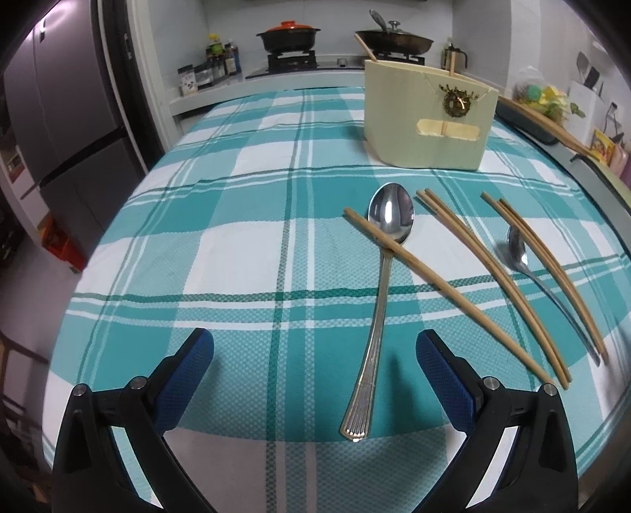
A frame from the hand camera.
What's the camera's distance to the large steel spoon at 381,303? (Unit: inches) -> 6.1 in
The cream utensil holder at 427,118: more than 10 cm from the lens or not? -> Yes
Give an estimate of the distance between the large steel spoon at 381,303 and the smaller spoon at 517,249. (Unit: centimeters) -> 13.5 cm
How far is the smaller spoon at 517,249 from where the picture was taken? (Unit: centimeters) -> 15.4 cm
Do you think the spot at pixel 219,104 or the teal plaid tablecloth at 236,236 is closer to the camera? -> The teal plaid tablecloth at 236,236
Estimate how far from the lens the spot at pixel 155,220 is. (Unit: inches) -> 9.2 in
